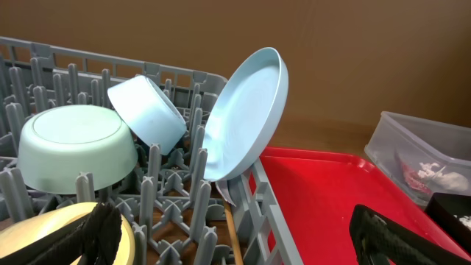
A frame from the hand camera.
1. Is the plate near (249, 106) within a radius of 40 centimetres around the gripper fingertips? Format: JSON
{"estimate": true}
